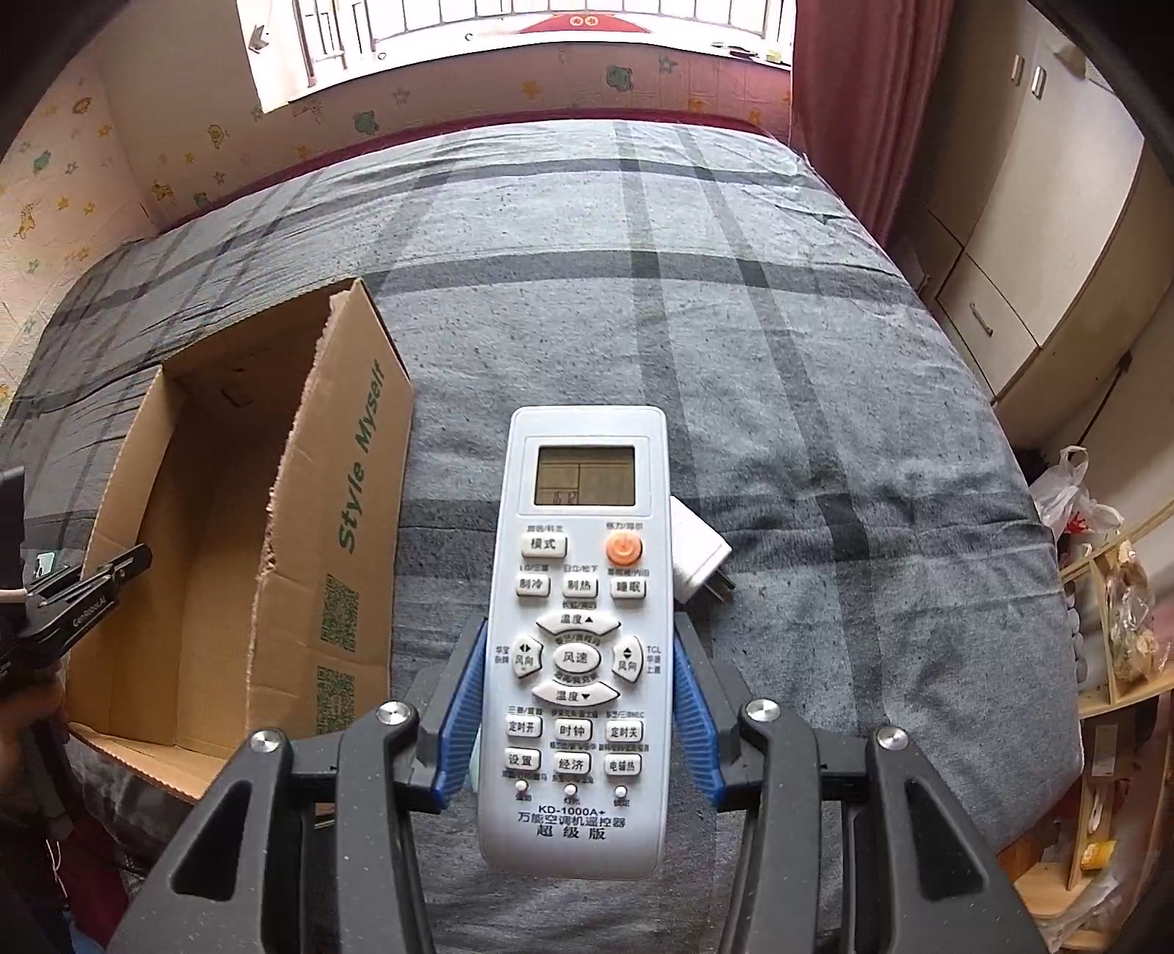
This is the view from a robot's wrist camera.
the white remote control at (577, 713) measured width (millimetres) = 43
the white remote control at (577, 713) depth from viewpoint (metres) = 0.095
